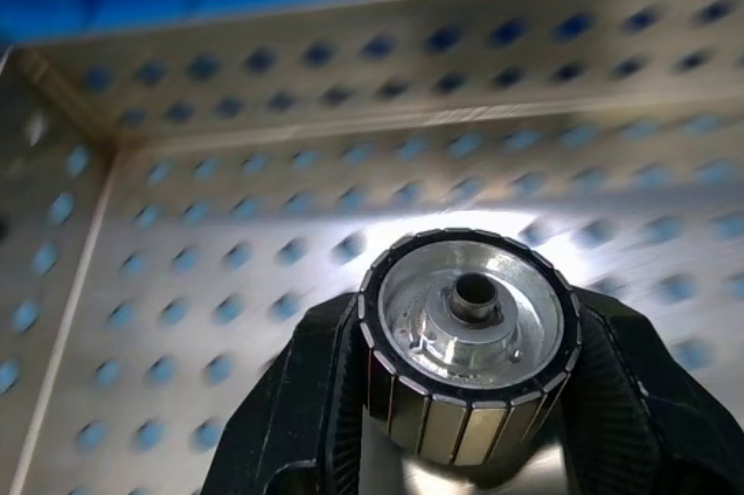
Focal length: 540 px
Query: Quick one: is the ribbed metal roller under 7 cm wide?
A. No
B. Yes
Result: B. Yes
